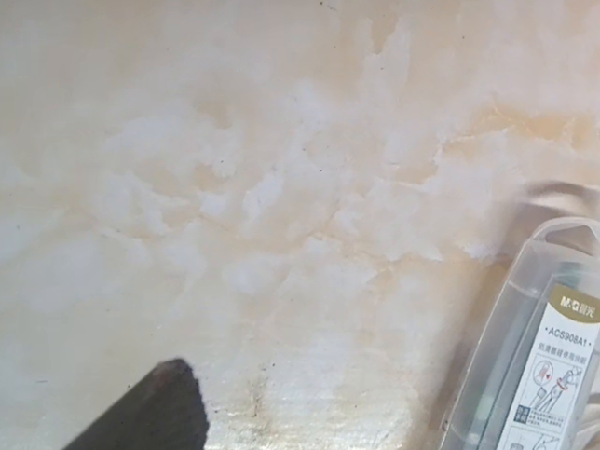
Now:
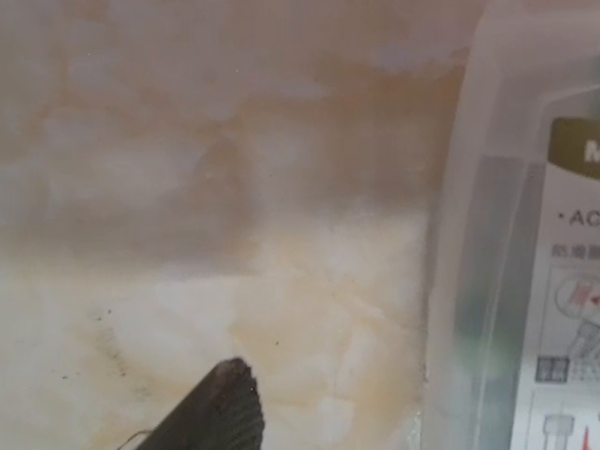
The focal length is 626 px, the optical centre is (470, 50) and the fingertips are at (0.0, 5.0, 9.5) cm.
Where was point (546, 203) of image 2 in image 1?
[543, 321]
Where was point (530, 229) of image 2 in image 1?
[534, 333]
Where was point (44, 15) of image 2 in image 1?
[339, 185]
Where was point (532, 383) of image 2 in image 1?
[511, 422]
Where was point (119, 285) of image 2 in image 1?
[288, 347]
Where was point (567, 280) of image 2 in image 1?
[540, 363]
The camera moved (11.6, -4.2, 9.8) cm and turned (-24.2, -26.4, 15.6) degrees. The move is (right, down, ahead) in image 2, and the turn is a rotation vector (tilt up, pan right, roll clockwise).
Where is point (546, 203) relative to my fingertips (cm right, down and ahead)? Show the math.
Match in image 1: (543, 321)
Lens distortion: small
Corrected for the turn = (543, 321) rotated by (24.2, 26.4, -15.6) degrees = (902, -12)
Disparity in x = 902 - 546 = 356 px
Pixels from centre = 902 - 470 = 432 px
Depth = (focal length · move right - pixels from centre · move ahead) / disparity = (626 · 11.6 - 432 · 9.8) / 356 = (7261.6 - 4233.6) / 356 = 3028 / 356 = 8.5 cm
Right of the camera = (x - centre x) · depth / focal length = (546 - 470) · 8.5 / 626 = 1.0 cm
Down from the camera = (y - centre y) · depth / focal length = (203 - 50) · 8.5 / 626 = 2.1 cm
From the fingertips = (right, down, depth) - fingertips = (1.0, 2.1, 8.5) - (0.0, 5.0, 9.5) = (1.0, -2.9, -1.0) cm
Would closing now pinch that exact spot? no
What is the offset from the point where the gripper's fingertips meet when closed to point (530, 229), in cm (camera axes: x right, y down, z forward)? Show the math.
Match in image 1: (534, 333)
Lens distortion: small
Corrected for the turn = (534, 333) rotated by (24.2, 26.4, -15.6) degrees = (892, 2)
Disparity in x = 892 - 530 = 362 px
Pixels from centre = 892 - 470 = 422 px
Depth = (focal length · move right - pixels from centre · move ahead) / disparity = (626 · 11.6 - 422 · 9.8) / 362 = (7261.6 - 4135.6) / 362 = 3126 / 362 = 8.6 cm
Right of the camera ≈ 0.8 cm
Down from the camera ≈ 2.3 cm
From the fingertips = (right, down, depth) - fingertips = (0.8, 2.3, 8.6) - (0.0, 5.0, 9.5) = (0.8, -2.7, -0.9) cm
Would closing now pinch that exact spot? no
